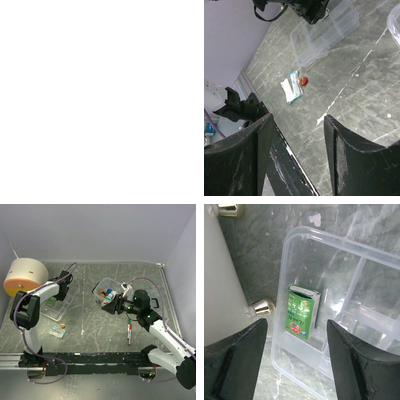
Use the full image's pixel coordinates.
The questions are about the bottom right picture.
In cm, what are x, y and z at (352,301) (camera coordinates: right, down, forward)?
(5.2, -0.1, 16.3)

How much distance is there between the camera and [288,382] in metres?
0.294

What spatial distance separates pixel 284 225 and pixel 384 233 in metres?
0.097

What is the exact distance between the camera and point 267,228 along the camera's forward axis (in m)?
0.182

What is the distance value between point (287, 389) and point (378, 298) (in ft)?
0.832

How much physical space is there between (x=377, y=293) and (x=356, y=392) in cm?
9.7

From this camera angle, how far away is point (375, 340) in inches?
6.60

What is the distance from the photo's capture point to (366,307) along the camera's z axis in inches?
6.23

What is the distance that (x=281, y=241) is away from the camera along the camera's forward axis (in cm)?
17.9

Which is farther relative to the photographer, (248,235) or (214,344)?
(248,235)

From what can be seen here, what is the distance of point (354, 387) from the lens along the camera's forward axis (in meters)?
0.079

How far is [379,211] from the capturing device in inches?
4.82

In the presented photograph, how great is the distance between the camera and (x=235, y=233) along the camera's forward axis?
210 mm

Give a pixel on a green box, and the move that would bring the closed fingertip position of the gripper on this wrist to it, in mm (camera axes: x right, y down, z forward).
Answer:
(300,312), offset (-4, -8, 25)

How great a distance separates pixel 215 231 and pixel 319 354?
189mm

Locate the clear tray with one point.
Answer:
(284, 257)

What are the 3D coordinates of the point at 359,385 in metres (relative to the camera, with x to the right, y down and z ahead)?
(0.027, 0.039, 0.073)

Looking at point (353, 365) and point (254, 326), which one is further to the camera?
point (254, 326)

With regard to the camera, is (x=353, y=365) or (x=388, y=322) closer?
(x=353, y=365)
